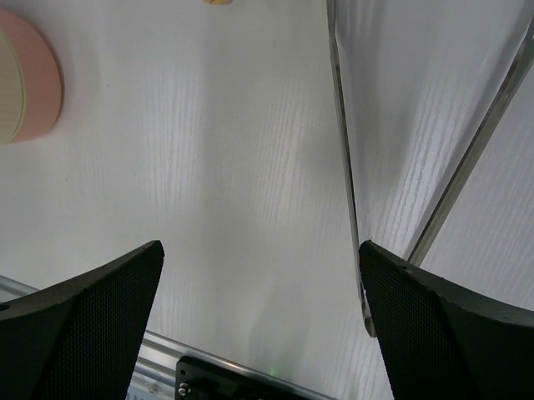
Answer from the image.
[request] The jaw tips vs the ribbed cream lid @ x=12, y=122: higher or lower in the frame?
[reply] lower
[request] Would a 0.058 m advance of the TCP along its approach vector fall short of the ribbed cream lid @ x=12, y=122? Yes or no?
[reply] yes
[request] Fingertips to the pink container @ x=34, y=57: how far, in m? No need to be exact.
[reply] 0.26
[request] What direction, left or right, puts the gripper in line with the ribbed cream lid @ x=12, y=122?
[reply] left
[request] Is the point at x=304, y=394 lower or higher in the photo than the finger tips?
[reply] lower
